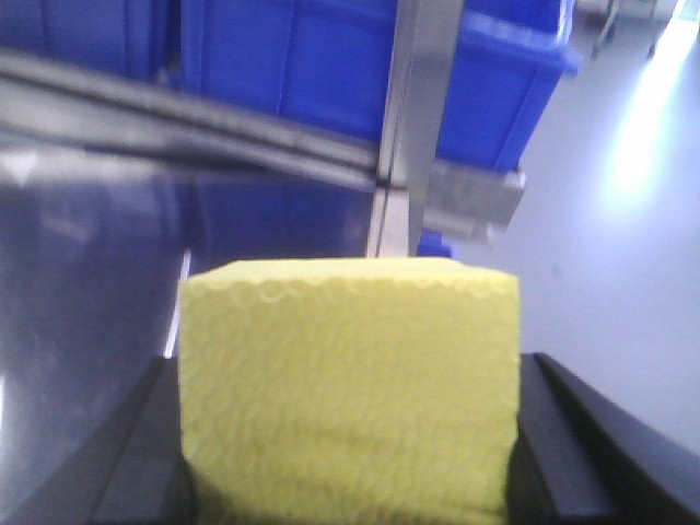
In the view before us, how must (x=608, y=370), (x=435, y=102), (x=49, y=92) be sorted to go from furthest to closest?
(x=608, y=370)
(x=49, y=92)
(x=435, y=102)

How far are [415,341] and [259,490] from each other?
33 mm

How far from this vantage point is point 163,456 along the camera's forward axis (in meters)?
0.08

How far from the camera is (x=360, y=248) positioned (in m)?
0.55

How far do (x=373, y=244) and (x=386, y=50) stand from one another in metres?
0.23

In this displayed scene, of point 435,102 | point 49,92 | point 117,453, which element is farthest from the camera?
point 49,92

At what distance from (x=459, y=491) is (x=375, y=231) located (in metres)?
0.49

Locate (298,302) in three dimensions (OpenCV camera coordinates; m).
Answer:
(-0.008, 0.009, 0.081)

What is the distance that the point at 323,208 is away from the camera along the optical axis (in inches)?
23.65

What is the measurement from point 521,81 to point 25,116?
572mm

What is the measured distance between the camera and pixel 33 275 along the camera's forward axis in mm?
468

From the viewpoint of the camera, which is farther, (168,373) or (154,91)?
(154,91)

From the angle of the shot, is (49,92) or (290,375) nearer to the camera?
(290,375)

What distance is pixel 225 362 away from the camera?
0.08 meters

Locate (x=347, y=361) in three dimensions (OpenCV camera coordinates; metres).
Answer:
(0.000, 0.018, 0.083)

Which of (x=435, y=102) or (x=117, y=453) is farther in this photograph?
(x=435, y=102)

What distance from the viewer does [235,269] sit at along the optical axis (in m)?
0.09

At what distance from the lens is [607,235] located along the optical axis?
6.197ft

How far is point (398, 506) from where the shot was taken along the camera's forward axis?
0.278 feet

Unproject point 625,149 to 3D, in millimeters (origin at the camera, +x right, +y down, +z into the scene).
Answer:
(1242, -431, 2454)

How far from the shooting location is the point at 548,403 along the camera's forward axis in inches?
3.65

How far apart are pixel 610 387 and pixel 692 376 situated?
23.6 cm

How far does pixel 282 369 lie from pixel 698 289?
1939mm
